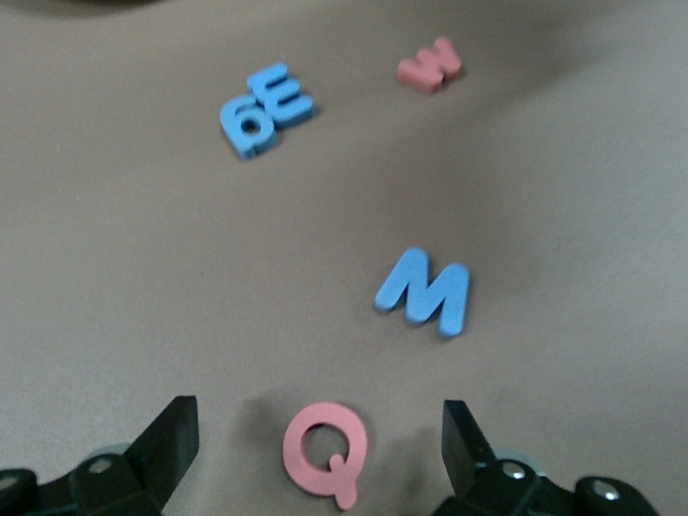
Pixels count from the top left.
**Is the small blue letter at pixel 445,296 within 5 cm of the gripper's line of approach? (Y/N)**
N

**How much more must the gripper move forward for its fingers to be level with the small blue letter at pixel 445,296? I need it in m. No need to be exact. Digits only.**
0.02

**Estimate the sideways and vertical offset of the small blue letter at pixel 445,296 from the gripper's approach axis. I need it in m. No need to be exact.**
0.05 right and 0.05 up

